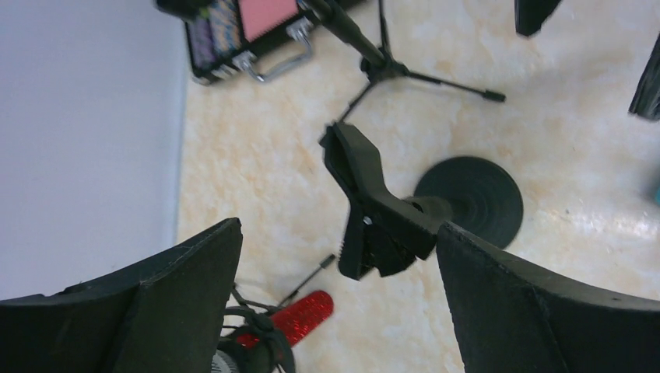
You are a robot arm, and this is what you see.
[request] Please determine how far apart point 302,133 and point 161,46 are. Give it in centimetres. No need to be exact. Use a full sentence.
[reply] Taking depth into account, point 302,133 and point 161,46 are 31cm apart.
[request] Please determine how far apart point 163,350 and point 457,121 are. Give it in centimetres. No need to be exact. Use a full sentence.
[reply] Taking depth into account, point 163,350 and point 457,121 are 35cm apart.
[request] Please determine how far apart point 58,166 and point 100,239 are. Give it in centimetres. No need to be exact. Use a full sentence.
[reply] Taking depth into account, point 58,166 and point 100,239 are 12cm apart.
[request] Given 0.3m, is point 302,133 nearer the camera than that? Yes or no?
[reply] No
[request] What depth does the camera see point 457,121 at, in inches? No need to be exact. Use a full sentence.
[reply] The camera sees point 457,121 at a depth of 14in.
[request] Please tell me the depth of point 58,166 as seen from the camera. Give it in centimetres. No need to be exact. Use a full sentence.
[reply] From the viewpoint of this photo, point 58,166 is 45cm away.
